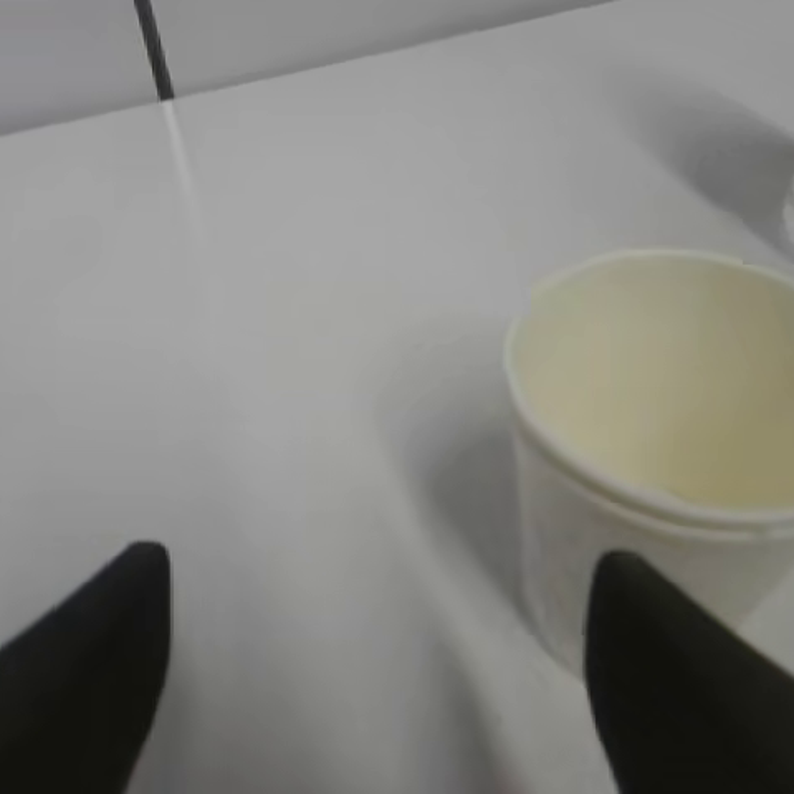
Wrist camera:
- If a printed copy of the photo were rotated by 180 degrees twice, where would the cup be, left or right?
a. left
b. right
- b. right
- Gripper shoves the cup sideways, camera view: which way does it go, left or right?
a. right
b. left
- a. right
